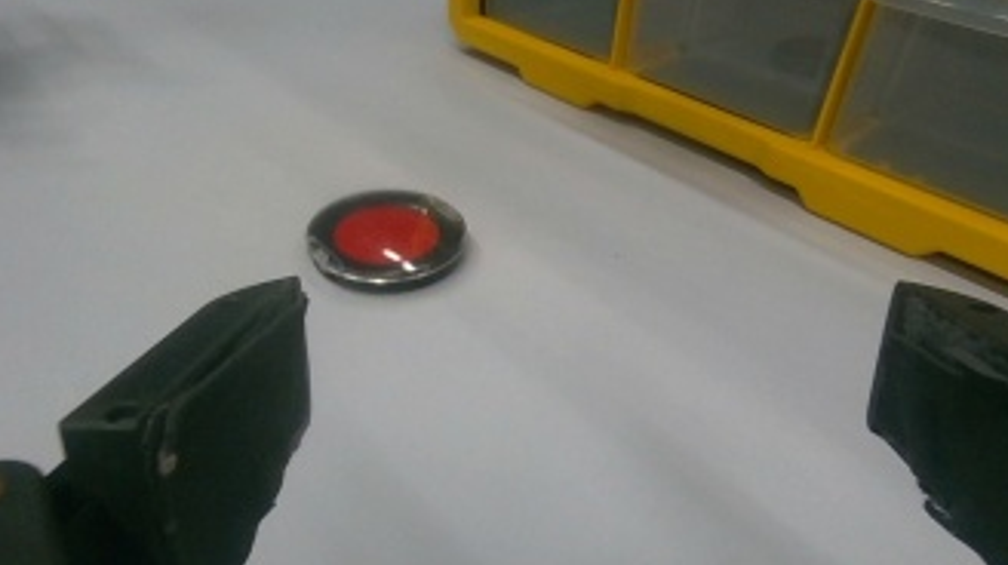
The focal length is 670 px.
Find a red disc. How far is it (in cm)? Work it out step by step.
Pixel: (388, 234)
Endpoints: (333, 236), (441, 236)
Size in the image = 441 - 333 = 108 px
Actual size ~ 4.1 cm
Depth = focal length * actual size / size in the image = 670 * 4.1 / 108 = 25.4 cm
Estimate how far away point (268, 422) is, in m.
0.080
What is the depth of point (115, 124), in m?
0.335
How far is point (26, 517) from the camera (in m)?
0.055
